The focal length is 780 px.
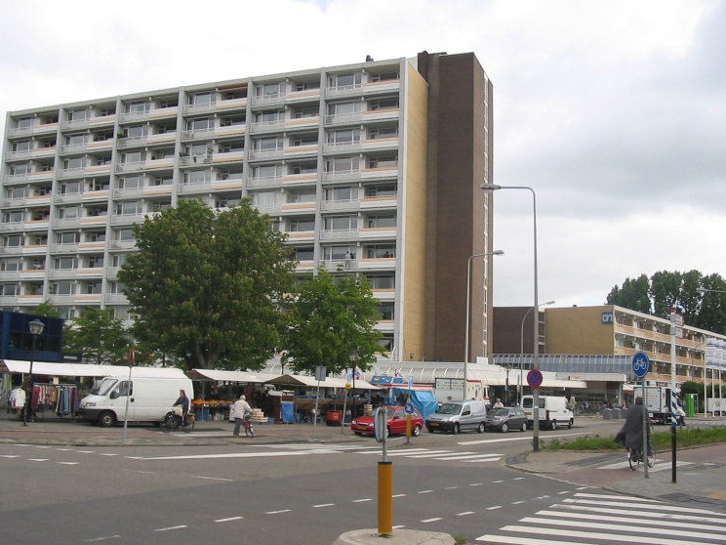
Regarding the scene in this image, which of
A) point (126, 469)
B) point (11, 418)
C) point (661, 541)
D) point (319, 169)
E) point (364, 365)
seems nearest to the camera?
point (661, 541)

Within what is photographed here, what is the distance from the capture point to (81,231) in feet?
259

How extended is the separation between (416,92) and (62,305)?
40594mm

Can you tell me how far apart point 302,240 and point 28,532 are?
196 feet

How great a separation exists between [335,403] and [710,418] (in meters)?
45.9

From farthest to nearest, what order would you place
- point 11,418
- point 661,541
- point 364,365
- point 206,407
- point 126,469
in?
point 364,365, point 206,407, point 11,418, point 126,469, point 661,541

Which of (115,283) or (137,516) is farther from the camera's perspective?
(115,283)

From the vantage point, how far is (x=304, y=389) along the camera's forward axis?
5053 centimetres

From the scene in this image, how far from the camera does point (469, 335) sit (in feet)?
221

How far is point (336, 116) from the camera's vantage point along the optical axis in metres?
69.3

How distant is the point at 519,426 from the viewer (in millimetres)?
46198

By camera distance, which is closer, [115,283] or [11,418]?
[11,418]

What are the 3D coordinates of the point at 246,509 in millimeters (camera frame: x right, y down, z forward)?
(-1786, 3623, 11821)

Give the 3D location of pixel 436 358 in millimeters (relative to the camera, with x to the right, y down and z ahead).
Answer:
(6449, 7561, 67898)

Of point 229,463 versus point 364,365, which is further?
point 364,365

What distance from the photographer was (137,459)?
62.6ft

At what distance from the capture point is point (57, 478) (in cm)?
1421

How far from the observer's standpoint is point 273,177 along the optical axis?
71354 mm

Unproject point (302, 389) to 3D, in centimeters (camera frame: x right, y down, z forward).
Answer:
(-403, 770, 5112)

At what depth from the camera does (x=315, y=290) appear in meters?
46.5

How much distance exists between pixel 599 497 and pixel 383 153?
179 ft

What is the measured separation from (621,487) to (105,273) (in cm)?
6641

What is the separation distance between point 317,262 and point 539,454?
42137 mm
